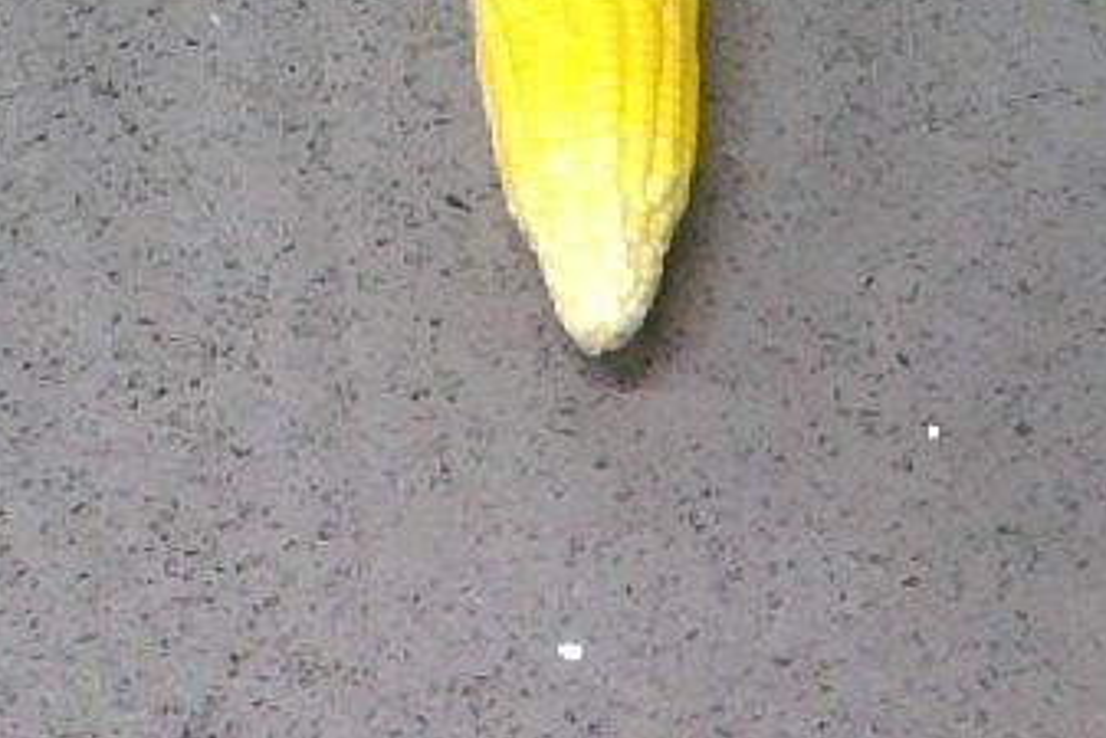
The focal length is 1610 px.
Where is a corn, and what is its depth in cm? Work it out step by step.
Position in the image: (585, 37)
Edges: (477, 66), (700, 56)
Apparent size = √((700 - 477)² + (66 - 56)²) = 223 px
Actual size ≈ 4.6 cm
Distance from the camera = focal length × actual size / apparent size = 1610 × 4.6 / 223 = 33.2 cm
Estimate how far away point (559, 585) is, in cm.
29.8
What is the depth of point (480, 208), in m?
0.350
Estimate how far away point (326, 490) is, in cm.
30.9
